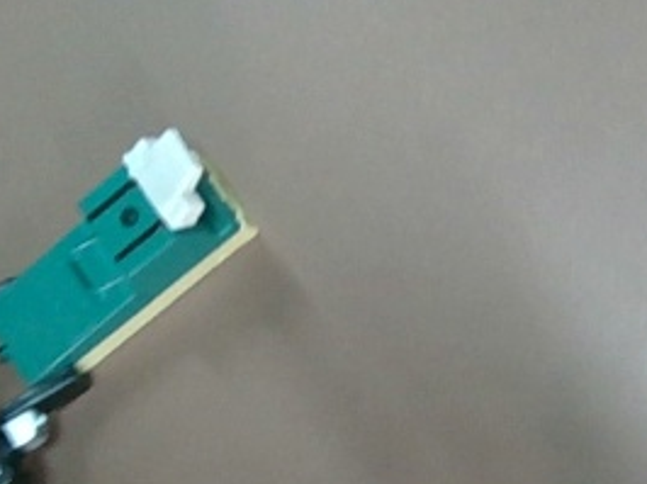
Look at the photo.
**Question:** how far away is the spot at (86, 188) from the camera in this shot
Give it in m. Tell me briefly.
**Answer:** Estimated at 0.477 m.

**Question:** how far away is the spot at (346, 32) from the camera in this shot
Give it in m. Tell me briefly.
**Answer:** Estimated at 0.443 m.

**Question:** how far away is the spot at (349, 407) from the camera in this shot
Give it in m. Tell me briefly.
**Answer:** Estimated at 0.419 m.

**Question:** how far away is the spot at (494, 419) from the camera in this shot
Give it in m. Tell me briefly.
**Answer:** Estimated at 0.396 m.

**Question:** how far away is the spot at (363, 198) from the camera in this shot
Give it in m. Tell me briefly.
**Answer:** Estimated at 0.430 m.

